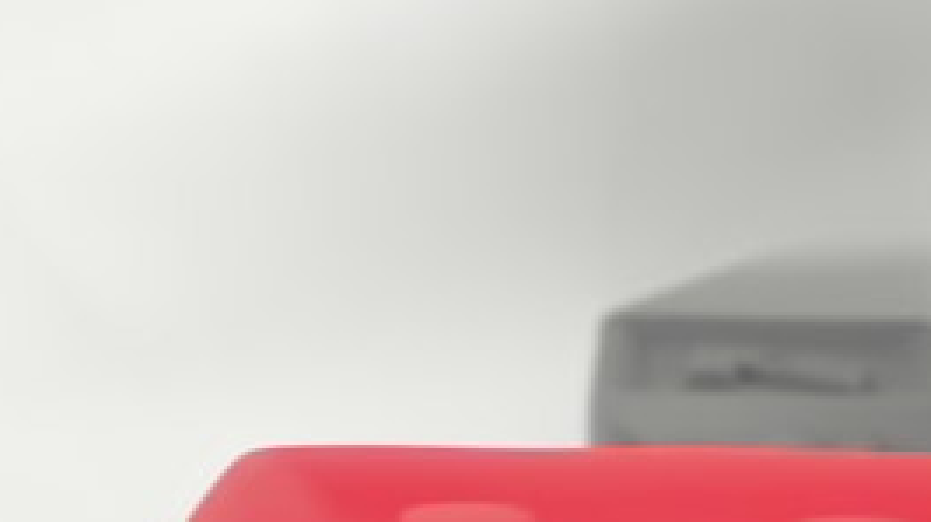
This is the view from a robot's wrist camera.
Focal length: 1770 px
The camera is 27.6 centimetres above the work surface.
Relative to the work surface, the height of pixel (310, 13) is 0.0 centimetres.
